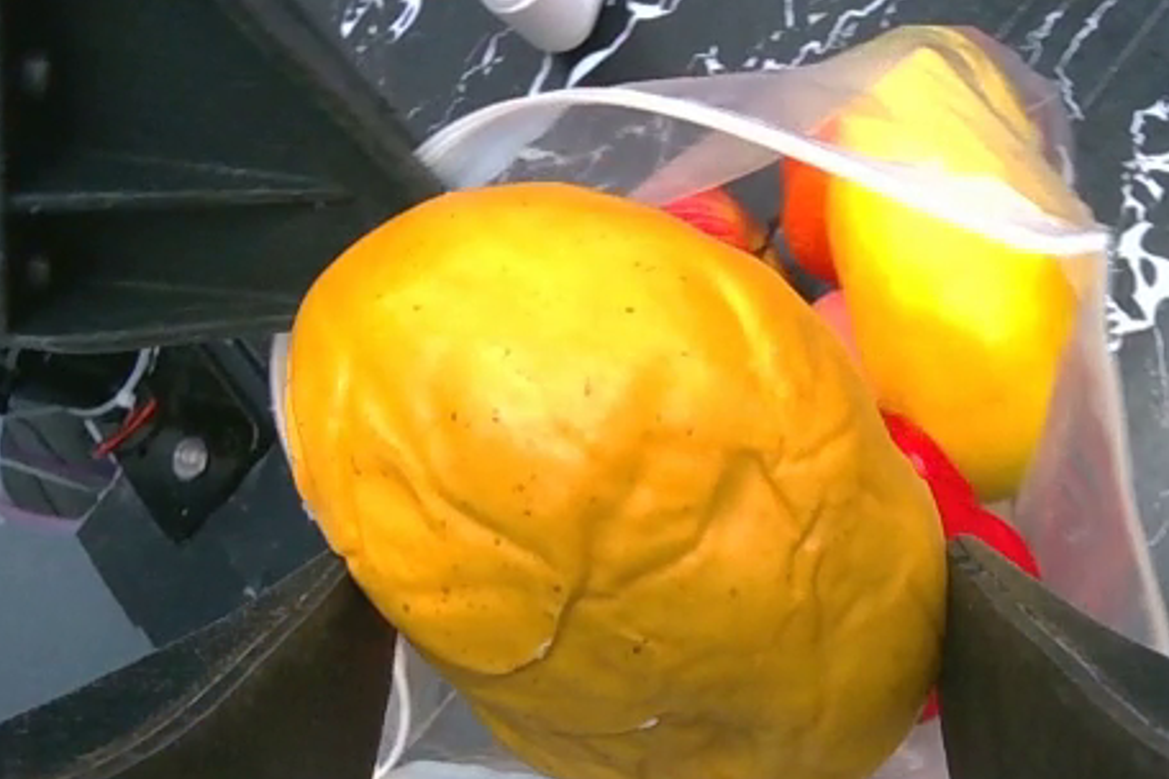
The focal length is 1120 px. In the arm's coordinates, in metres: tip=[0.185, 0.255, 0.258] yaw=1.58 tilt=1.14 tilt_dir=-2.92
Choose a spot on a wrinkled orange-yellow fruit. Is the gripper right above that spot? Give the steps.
Wrinkled orange-yellow fruit: pixel (613, 488)
Spot straight below the gripper: (620, 539)
Error right in the image: about 0.018 m
Error up in the image: about 0.000 m
Image right, in the arm's axes = (cos(yaw), sin(yaw)) = (cos(1.58), sin(1.58)) = (-0.009, 1.000)
Image up, in the arm's axes = (-sin(yaw), cos(yaw)) = (-1.000, -0.009)
Move = error right * image right + error up * image up = 0.018 * (-0.009, 1.000) + 0.000 * (-1.000, -0.009) = (0.000, 0.018) m
Goal = tip + move = (0.185, 0.255) + (0.000, 0.018) = (0.185, 0.273) m
Distance to move = sqrt(0.000^2 + 0.018^2) = 0.018 m
Lined up (within 0.02 m)? 0.018 < 0.02, so yes
